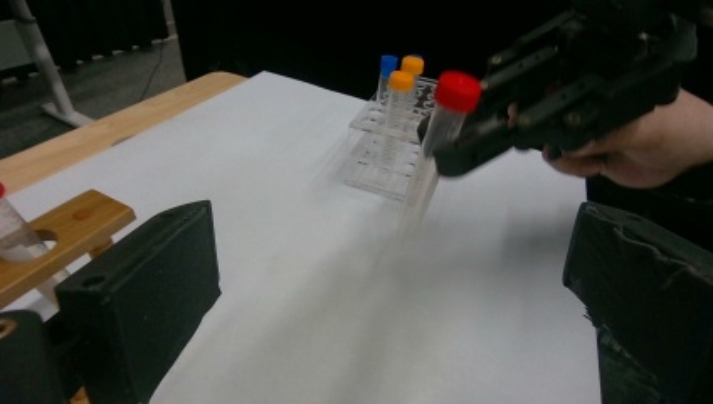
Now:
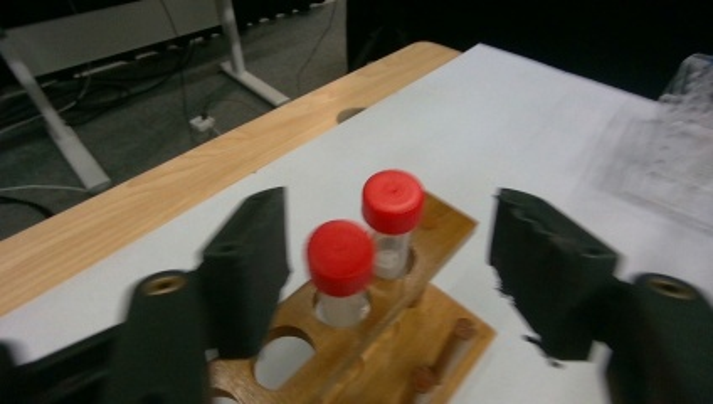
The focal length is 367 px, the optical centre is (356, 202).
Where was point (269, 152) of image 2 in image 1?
[24, 185]
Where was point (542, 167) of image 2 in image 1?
[289, 168]
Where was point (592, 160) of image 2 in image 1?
[333, 158]
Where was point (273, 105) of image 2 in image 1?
hidden
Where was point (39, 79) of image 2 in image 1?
out of view
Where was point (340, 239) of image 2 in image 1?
out of view
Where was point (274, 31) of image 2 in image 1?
[112, 68]
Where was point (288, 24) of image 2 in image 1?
[128, 60]
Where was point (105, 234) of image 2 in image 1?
out of view
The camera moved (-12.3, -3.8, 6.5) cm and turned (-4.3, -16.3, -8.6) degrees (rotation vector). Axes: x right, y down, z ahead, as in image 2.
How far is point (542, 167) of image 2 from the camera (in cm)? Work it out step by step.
In image 1: (289, 168)
Lens distortion: small
Without the rotation = (289, 168) rotated by (4.3, 16.3, 8.6) degrees = (402, 139)
Parallax in x = 402 - 542 = -140 px
Pixels from centre = 402 - 356 = 46 px
Depth = (focal length * move right - pixels from centre * move ahead) / parallax = (367 * (-12.3) - 46 * 6.5) / (-140) = (-4514.1 - 299) / (-140) = -4813.1 / (-140) = 34.4 cm
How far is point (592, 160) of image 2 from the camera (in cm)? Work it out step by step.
In image 1: (333, 158)
Lens distortion: small
Without the rotation = (333, 158) rotated by (4.3, 16.3, 8.6) degrees = (448, 133)
Parallax in x = 448 - 592 = -144 px
Pixels from centre = 448 - 356 = 92 px
Depth = (focal length * move right - pixels from centre * move ahead) / parallax = (367 * (-12.3) - 92 * 6.5) / (-144) = (-4514.1 - 598) / (-144) = -5112.1 / (-144) = 35.5 cm
